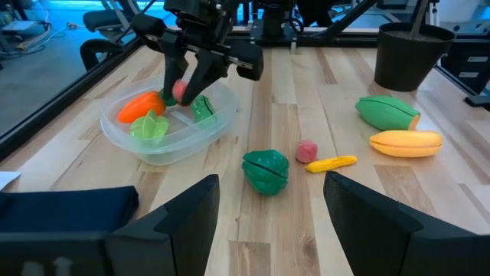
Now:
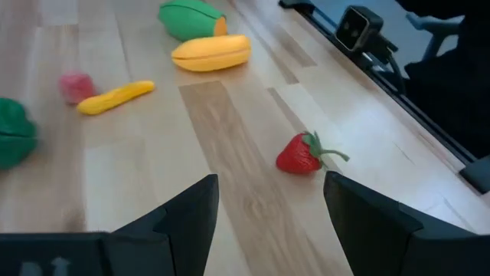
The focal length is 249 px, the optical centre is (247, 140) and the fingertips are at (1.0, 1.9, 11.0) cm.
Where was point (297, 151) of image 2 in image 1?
out of view
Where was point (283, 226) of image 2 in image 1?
out of view
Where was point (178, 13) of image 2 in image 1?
[375, 107]
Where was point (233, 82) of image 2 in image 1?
[422, 170]
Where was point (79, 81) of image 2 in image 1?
[311, 149]
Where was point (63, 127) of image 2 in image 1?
[296, 178]
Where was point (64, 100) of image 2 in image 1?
[297, 159]
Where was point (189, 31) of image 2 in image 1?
[386, 122]
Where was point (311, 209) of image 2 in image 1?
out of view
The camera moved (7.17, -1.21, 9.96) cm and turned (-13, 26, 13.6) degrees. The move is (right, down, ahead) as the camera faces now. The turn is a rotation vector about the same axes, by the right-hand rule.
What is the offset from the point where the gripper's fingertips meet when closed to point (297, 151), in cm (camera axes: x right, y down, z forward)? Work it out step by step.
In image 1: out of view, so can't triangulate
Depth: about 19.0 cm
Right of the camera = (x - centre x) * depth / focal length = (297 - 247) * 19.0 / 249 = 3.8 cm
Down from the camera = (y - centre y) * depth / focal length = (151 - 140) * 19.0 / 249 = 0.8 cm
From the fingertips = (right, down, depth) - fingertips = (3.8, 0.8, 19.0) - (1.0, 1.9, 11.0) = (2.8, -1.1, 8.0) cm
Between the fingers? no
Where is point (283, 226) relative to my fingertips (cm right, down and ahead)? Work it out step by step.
In image 1: out of view, so can't triangulate
Depth: about 17.5 cm
Right of the camera = (x - centre x) * depth / focal length = (283 - 247) * 17.5 / 249 = 2.5 cm
Down from the camera = (y - centre y) * depth / focal length = (226 - 140) * 17.5 / 249 = 6.0 cm
From the fingertips = (right, down, depth) - fingertips = (2.5, 6.0, 17.5) - (1.0, 1.9, 11.0) = (1.5, 4.1, 6.5) cm
Between the fingers? no
